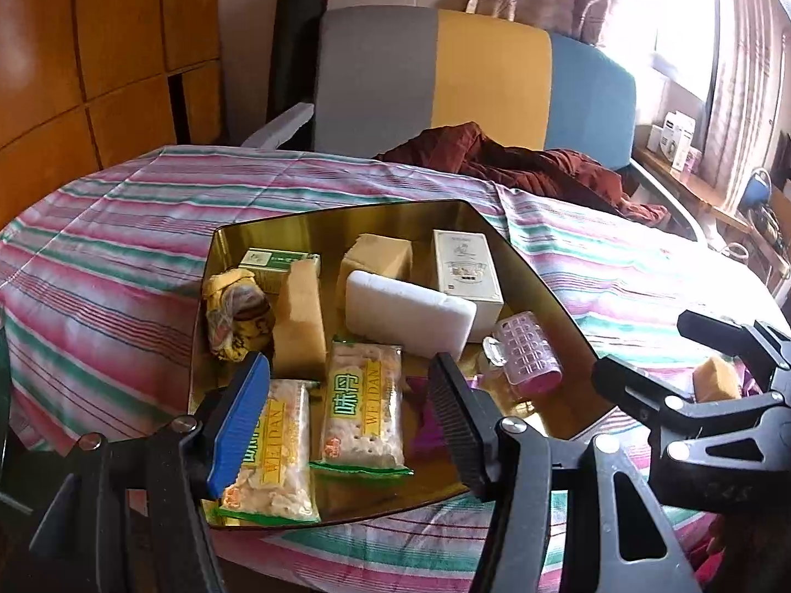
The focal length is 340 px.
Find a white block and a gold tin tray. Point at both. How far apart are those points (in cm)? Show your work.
White block: pixel (405, 313), depth ≈ 24.1 cm
Gold tin tray: pixel (537, 280), depth ≈ 25.7 cm
Gap in the image plane ≈ 12.3 cm
Depth gap = 25.7 - 24.1 = 1.6 cm
Total distance = √(gap in the image plane² + depth gap²) = √(12.3² + 1.6²) = 12.4 cm
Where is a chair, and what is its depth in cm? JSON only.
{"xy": [466, 71], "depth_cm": 86.2}
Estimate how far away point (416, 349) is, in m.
0.253
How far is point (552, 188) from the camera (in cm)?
57.9
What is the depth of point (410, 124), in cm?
97.5
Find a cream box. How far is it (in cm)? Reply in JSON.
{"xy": [466, 269], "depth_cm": 26.7}
